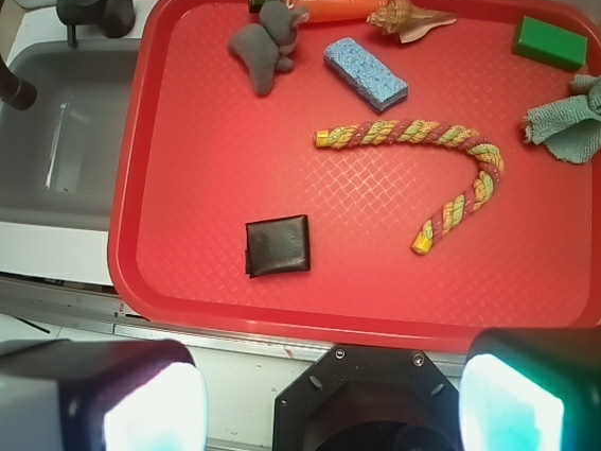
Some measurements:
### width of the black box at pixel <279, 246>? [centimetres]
5 centimetres

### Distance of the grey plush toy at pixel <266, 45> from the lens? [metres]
0.27 metres

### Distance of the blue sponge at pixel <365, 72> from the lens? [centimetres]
28 centimetres

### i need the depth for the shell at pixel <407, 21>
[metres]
0.28 metres

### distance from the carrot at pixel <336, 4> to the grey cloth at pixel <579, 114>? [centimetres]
21 centimetres

